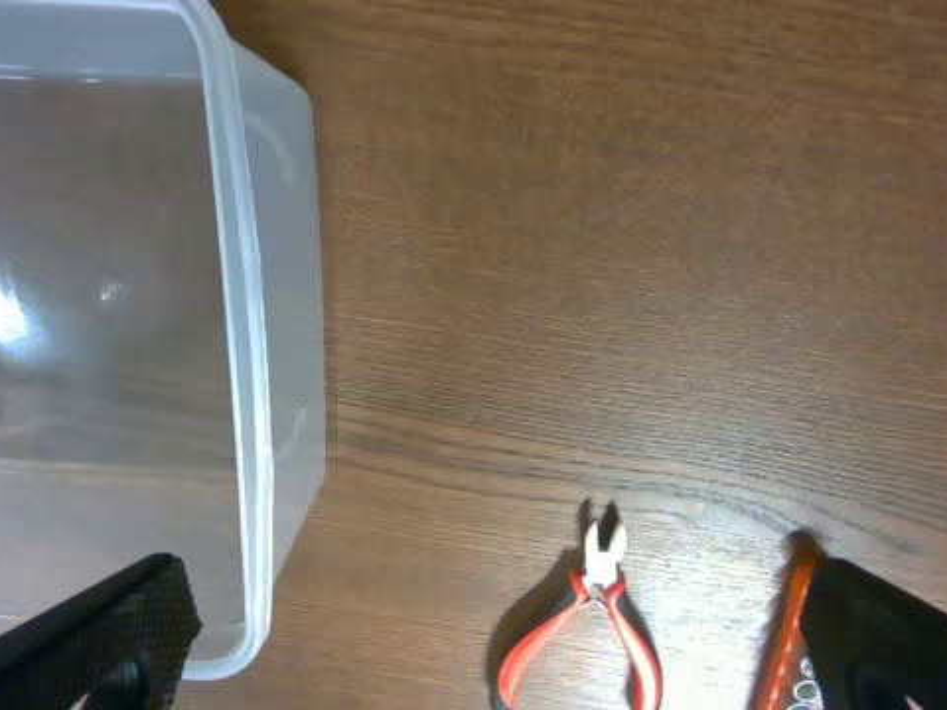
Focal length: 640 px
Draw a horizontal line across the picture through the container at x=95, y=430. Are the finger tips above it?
no
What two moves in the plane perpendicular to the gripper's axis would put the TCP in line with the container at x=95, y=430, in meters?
0.172 m to the left, then 0.073 m down
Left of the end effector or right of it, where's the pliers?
right
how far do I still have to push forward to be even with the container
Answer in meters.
0.163 m
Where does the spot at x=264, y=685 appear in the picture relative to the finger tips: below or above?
below
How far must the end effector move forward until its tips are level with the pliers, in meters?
0.138 m
